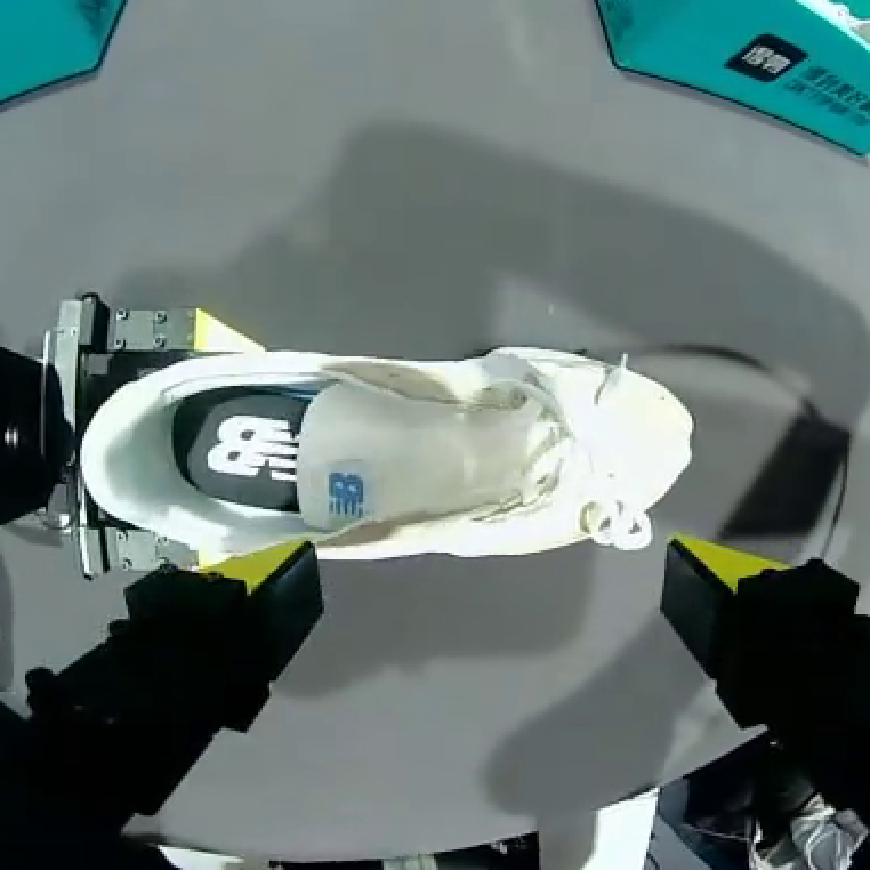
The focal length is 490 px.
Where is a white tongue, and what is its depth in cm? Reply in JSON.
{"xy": [382, 457], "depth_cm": 18.1}
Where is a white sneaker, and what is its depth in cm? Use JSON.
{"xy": [510, 450], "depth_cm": 19.4}
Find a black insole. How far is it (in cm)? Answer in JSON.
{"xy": [236, 439], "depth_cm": 19.8}
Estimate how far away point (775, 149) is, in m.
0.358
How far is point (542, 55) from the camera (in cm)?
29.8
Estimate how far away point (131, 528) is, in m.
0.170
